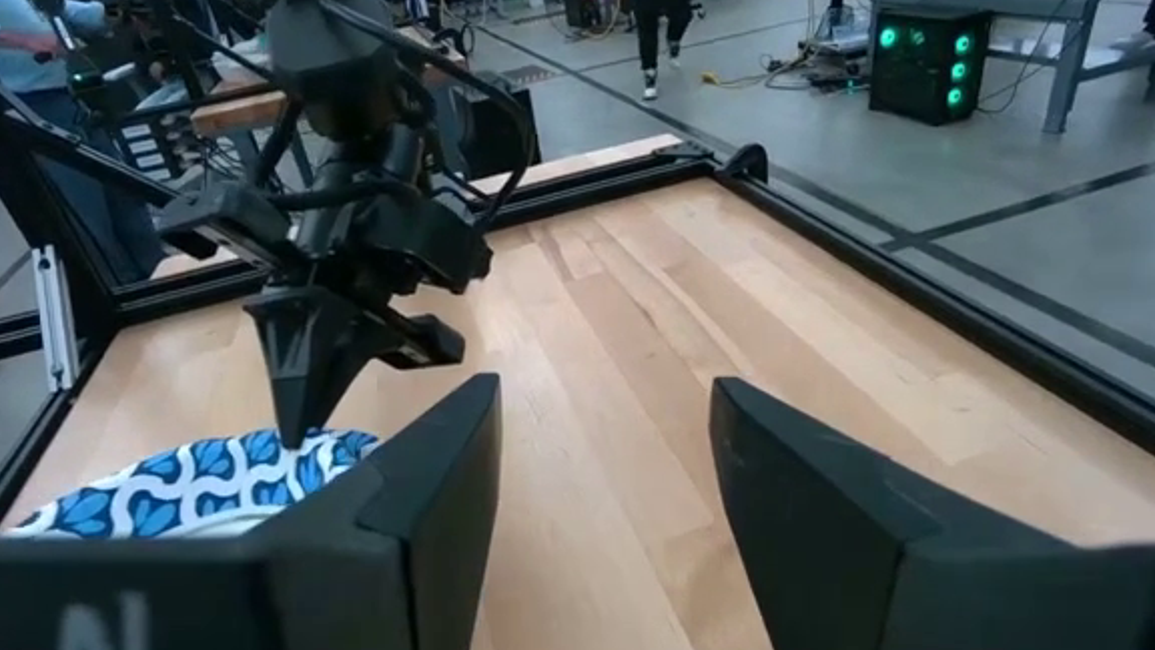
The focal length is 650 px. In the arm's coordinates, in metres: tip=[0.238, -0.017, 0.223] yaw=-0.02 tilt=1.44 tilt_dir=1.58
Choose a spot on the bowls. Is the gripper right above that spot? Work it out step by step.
Bowls: at (193, 488)
Going straight down, the gripper lands: below the image
Error right in the image ≈ -0.246 m
Error up in the image ≈ 0.181 m
Image right, in the arm's axes = (cos(yaw), sin(yaw)) = (cos(-0.02), sin(-0.02)) = (1.000, -0.020)
Image up, in the arm's axes = (-sin(yaw), cos(yaw)) = (0.020, 1.000)
Move = error right * image right + error up * image up = -0.246 * (1.000, -0.020) + 0.181 * (0.020, 1.000) = (-0.242, 0.186) m
Goal = tip + move = (0.238, -0.017) + (-0.242, 0.186) = (-0.004, 0.169) m
Length of the move = sqrt((-0.242)^2 + 0.186^2) = 0.305 m
Lined up (within 0.02 m)? 0.305 >= 0.02, so no
